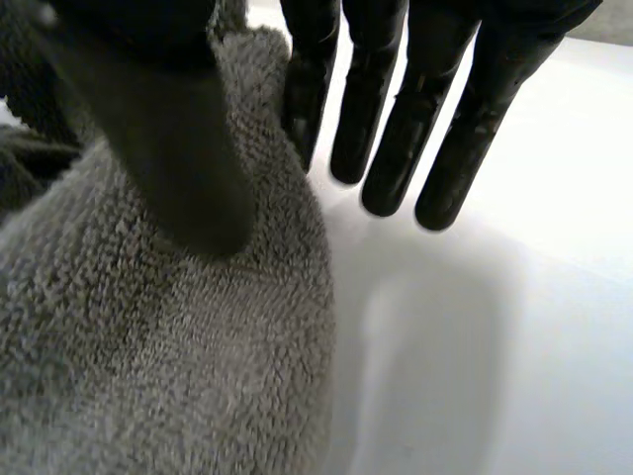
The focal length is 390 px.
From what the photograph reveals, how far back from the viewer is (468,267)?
1.006ft

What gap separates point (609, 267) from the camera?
0.30m

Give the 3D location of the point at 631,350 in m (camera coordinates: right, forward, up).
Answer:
(0.212, 0.257, -0.078)

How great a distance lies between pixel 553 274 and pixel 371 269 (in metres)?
0.14

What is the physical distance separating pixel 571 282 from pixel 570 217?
0.07 metres

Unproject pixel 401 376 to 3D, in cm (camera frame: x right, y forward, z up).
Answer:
(5.9, 25.9, -9.5)

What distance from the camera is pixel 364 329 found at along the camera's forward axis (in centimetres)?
28.1

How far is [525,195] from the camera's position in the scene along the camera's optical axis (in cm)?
34.8

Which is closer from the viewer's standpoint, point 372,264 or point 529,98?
point 372,264

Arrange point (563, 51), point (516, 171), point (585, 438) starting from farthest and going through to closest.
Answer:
point (563, 51) > point (516, 171) > point (585, 438)

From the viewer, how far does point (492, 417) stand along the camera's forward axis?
0.24 m

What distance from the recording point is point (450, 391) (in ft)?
0.82

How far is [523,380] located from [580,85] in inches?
15.01

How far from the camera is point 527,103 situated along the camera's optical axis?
0.43 meters

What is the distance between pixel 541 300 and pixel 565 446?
0.323 feet

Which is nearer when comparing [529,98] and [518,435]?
[518,435]

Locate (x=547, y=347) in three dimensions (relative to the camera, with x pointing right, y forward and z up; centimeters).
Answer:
(16.0, 26.4, -7.8)

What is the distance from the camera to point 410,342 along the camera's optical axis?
0.27 meters

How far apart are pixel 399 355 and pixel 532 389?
8.6 cm

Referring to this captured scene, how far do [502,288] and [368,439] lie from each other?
5.90 inches

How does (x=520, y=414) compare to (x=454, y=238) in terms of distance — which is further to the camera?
(x=454, y=238)

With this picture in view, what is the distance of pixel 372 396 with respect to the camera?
25.3 cm

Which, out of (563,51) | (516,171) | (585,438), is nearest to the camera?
(585,438)
